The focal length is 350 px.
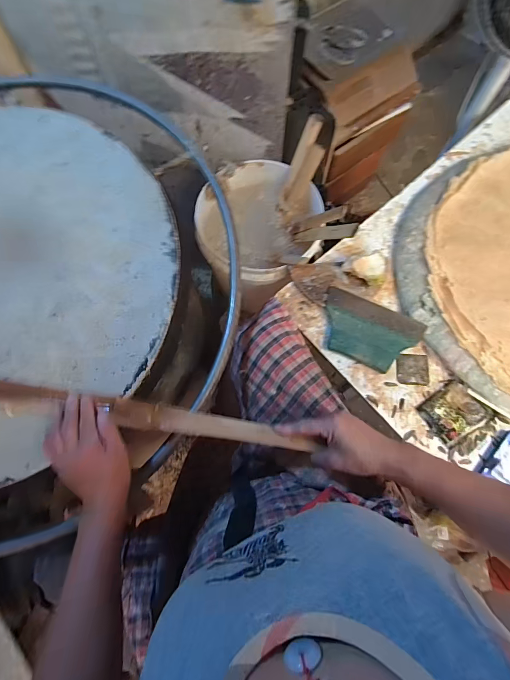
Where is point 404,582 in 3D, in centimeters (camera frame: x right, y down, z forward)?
(10.0, 16.2, 23.2)

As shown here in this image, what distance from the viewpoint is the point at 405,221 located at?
75.5 cm

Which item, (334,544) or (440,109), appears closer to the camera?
(334,544)

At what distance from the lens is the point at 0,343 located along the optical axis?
50.9 cm

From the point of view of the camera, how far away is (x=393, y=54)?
1.07 metres

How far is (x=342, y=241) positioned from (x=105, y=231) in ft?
1.56

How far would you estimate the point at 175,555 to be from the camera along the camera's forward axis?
0.58 meters

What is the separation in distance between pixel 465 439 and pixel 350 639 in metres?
0.53

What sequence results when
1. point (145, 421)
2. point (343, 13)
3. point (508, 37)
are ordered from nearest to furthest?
point (145, 421) < point (508, 37) < point (343, 13)

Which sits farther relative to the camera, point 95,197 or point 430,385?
point 430,385

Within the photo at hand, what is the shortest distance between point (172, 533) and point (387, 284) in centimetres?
64.2

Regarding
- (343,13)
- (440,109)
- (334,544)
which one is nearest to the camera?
(334,544)

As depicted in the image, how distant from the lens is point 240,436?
48.3 cm

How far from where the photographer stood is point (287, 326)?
0.59 m

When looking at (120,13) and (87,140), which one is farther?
(120,13)

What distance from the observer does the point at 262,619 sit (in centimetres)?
23.9

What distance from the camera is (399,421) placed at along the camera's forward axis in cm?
64.9

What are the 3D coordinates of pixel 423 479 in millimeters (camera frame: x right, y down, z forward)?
(194, 160, 400)

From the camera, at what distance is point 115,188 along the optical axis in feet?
1.88

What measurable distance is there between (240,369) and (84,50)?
0.78m

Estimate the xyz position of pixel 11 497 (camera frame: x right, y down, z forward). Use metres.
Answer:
(-0.824, 0.533, 1.171)

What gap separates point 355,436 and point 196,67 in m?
0.81

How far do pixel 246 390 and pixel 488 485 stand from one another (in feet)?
1.14
